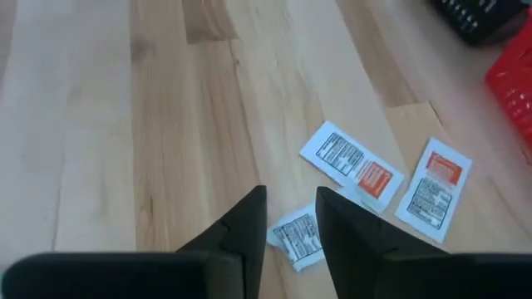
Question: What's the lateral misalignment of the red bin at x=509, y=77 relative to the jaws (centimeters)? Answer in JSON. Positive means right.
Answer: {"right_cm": 15.7}

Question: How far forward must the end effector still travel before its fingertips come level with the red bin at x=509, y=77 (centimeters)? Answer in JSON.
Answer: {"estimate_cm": 9.5}

